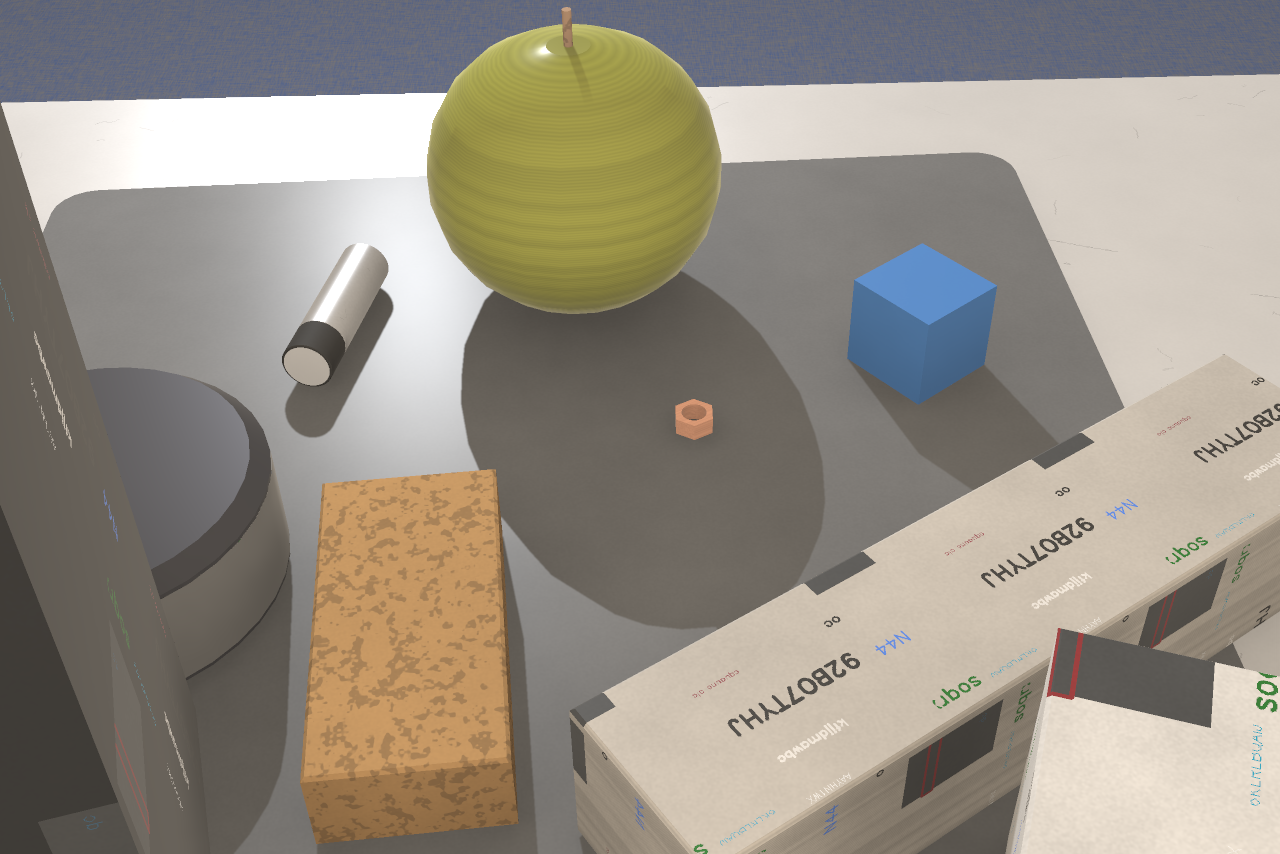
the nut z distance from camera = 16.0 inches.
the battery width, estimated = 0.5 inches.
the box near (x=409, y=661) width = 1.6 inches.
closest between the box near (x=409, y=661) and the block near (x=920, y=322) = The box.
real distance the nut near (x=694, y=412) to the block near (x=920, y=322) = 2.5 inches.
